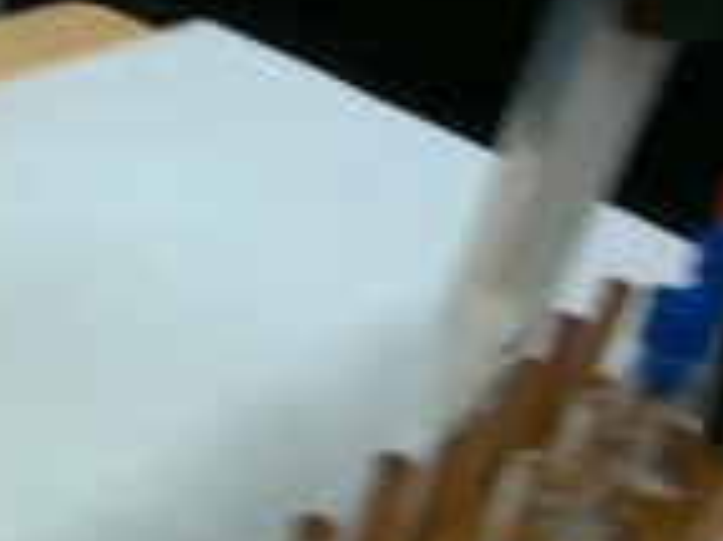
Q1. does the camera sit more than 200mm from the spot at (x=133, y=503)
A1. Yes.

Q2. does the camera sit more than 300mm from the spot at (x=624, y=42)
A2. No.

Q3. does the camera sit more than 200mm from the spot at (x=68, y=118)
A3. Yes.

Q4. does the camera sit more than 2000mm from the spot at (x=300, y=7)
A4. No.

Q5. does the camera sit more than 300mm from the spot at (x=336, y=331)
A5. Yes.

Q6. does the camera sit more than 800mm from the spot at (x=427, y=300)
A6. No.

